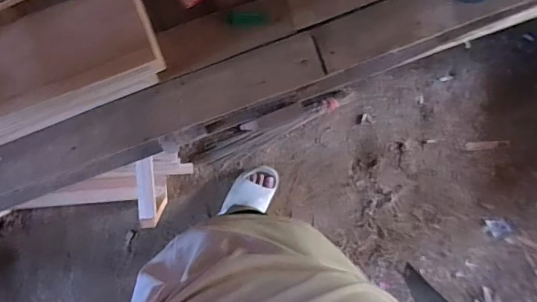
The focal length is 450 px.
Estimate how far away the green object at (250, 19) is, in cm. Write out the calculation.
Edge pixels: (227, 18), (267, 19)
True size ≈ 7.1 cm
Apparent size = √((267 − 227)² + (19 − 18)²) = 40 px
Distance from the camera = focal length × true size ÷ apparent size = 450 × 7.1 ÷ 40 = 79.9 cm
